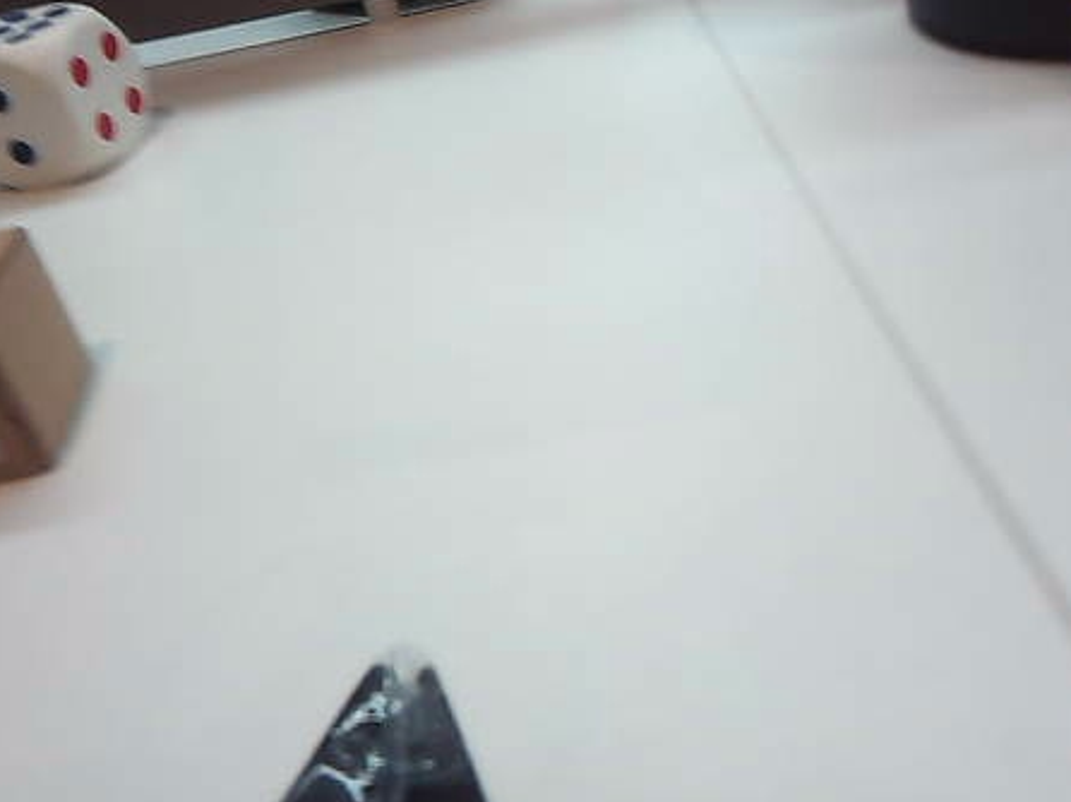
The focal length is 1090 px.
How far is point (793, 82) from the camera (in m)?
0.535
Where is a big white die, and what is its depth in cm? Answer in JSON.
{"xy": [44, 92], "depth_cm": 58.0}
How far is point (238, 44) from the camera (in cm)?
78.0
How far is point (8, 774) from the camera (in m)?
0.278
